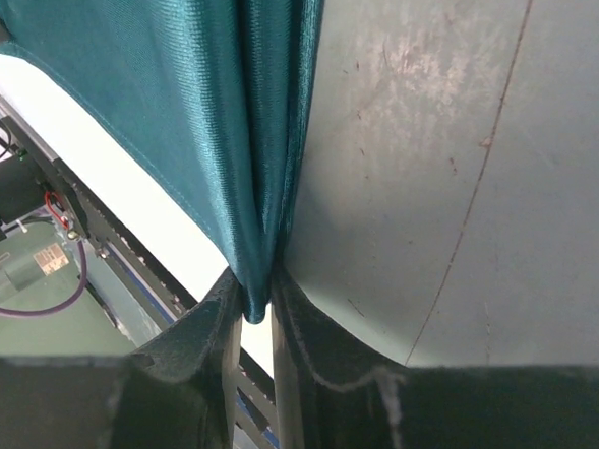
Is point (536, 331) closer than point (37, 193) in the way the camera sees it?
Yes

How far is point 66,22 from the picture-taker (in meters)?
0.178

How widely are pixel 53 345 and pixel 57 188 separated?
28.45 inches

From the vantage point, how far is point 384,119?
0.266 ft

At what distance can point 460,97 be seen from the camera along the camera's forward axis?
68 millimetres

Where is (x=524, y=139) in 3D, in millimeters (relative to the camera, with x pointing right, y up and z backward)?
(32, 12, -65)

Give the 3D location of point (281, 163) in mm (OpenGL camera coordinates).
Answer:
(-5, 15, -109)

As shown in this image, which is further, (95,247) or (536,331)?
(95,247)

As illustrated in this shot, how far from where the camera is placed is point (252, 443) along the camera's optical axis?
0.348 metres

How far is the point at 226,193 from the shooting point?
0.369 feet

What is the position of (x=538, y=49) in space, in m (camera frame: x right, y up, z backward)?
(0.030, 0.022, -0.057)

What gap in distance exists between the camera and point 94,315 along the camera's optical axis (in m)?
0.998

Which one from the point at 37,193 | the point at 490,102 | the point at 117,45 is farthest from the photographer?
the point at 37,193

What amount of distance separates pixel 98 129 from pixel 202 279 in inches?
4.03

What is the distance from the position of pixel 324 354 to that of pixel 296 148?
49 mm

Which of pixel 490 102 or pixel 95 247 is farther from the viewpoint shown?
pixel 95 247

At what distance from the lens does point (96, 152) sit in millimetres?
266

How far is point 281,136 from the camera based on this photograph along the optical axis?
104 millimetres

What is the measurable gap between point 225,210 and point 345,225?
0.032 meters

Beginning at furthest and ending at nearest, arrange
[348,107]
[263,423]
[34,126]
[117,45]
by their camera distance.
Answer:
[34,126]
[263,423]
[117,45]
[348,107]

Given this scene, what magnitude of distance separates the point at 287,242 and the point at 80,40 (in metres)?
0.127

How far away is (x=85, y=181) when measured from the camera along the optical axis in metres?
0.340

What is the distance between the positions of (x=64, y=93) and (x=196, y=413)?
26.1 cm
